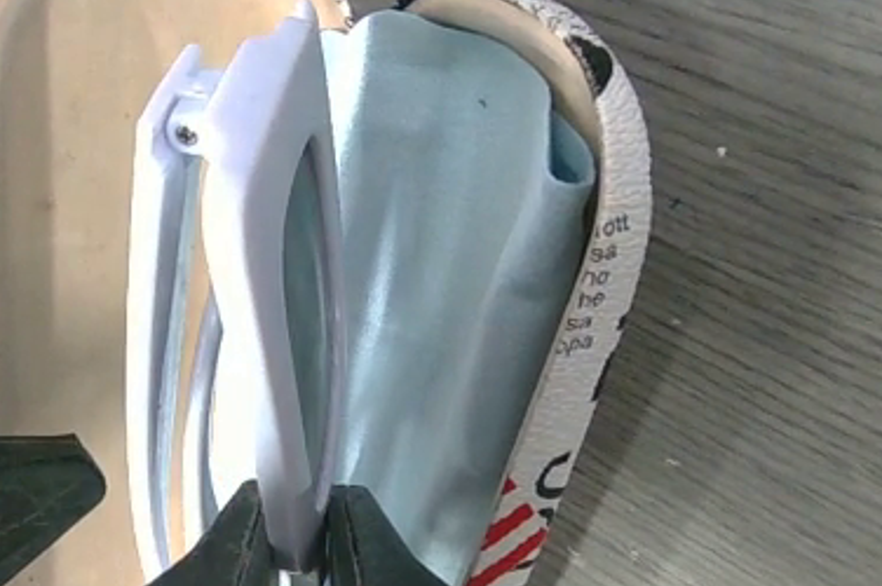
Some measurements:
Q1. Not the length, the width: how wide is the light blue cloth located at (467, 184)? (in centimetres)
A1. 2.9

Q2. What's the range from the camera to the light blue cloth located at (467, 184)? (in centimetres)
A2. 11.2

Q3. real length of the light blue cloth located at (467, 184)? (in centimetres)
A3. 6.9

